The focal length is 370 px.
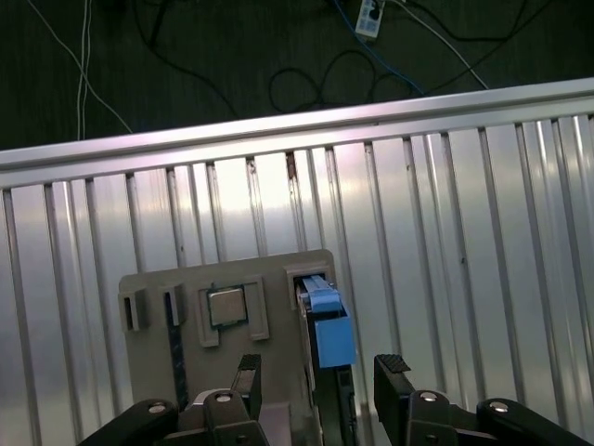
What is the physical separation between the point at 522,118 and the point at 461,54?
1052mm

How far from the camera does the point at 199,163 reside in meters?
0.366

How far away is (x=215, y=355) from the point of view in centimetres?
35.2

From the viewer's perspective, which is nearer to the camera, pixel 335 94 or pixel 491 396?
pixel 491 396

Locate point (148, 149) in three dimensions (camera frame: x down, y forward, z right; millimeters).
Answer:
(-79, 370, -147)

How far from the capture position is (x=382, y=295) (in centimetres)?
36.9

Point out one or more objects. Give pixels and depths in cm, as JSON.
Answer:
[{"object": "blue carrier", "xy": [327, 326], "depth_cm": 20.5}, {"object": "small square chip", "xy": [227, 307], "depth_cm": 34.5}]

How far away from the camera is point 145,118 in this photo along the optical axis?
1201 mm

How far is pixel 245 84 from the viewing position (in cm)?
121.3

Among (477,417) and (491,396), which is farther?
(491,396)

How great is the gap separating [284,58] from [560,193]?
1039mm

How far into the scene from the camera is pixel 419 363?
1.208 feet

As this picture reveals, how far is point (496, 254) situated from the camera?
37.5 cm

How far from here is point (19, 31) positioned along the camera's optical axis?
1.199 m

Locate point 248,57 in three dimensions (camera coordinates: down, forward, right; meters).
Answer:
(-0.563, 1.214, -0.154)

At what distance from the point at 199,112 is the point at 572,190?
107.8 centimetres

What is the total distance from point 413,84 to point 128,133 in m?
0.964
